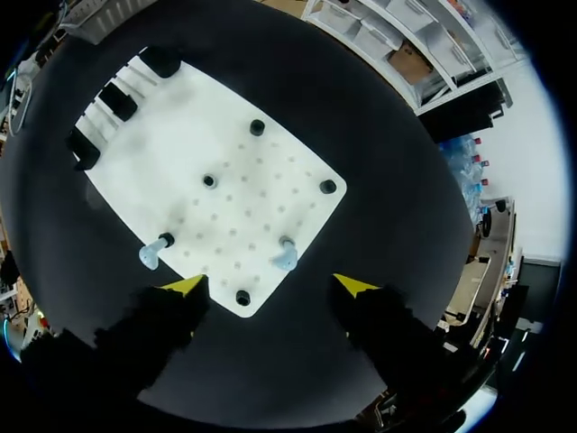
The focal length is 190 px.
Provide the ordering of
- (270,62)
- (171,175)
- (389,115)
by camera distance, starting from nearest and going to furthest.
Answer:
(171,175) → (270,62) → (389,115)

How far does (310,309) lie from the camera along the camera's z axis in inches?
6.83

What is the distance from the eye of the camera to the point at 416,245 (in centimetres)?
20.6

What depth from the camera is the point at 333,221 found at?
0.582 feet

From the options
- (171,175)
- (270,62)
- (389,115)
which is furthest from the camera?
(389,115)

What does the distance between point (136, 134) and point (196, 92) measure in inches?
2.74

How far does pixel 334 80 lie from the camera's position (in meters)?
0.182

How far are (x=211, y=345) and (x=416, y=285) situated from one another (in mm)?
282

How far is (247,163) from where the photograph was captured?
0.155 m

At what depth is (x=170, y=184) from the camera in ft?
0.465

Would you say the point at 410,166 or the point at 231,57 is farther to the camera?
the point at 410,166

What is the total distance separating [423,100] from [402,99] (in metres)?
1.475

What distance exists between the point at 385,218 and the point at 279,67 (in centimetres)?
20.9

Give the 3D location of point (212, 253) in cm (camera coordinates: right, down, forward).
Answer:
(-5.4, 3.5, 14.9)

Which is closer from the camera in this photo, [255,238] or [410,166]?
[255,238]

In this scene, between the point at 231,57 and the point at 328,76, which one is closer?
the point at 231,57

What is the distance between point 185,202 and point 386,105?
267 millimetres

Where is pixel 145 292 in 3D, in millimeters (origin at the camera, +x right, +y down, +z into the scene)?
(-57, 36, 63)

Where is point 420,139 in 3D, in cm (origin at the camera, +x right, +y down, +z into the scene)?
(21.6, -10.7, 21.2)

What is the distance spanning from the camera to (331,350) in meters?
0.180

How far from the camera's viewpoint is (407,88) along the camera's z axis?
38.10 inches

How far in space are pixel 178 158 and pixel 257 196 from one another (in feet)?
0.249

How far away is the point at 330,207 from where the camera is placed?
0.171 meters
